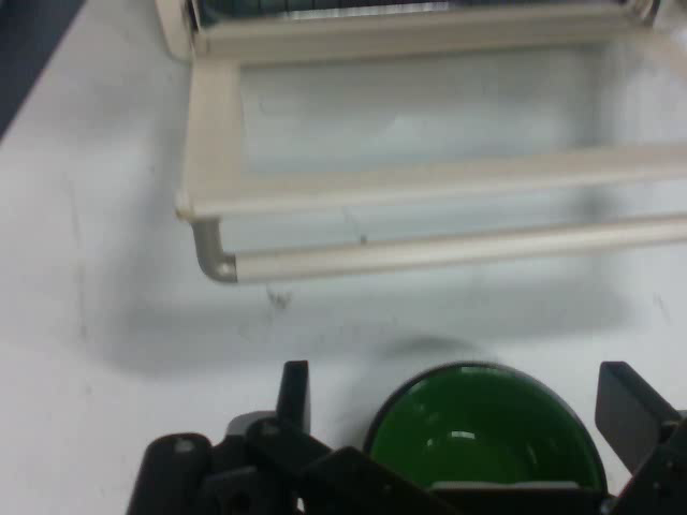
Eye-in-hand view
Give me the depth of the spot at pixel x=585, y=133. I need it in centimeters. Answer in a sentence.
From where the picture was taken, the spot at pixel x=585, y=133 is about 60 cm away.
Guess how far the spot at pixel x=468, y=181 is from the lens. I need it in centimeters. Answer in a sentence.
From the lens, the spot at pixel x=468, y=181 is about 37 cm away.
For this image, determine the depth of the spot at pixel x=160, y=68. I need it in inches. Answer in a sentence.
The distance from the camera to the spot at pixel x=160, y=68 is 24 in.
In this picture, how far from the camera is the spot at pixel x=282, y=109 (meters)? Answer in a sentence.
Along the camera's viewing axis, the spot at pixel x=282, y=109 is 0.60 m out.
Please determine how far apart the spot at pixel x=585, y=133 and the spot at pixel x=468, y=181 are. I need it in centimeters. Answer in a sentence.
From the spot at pixel x=585, y=133 to the spot at pixel x=468, y=181 it is 28 cm.
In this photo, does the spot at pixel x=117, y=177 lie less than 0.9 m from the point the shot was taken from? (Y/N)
Y
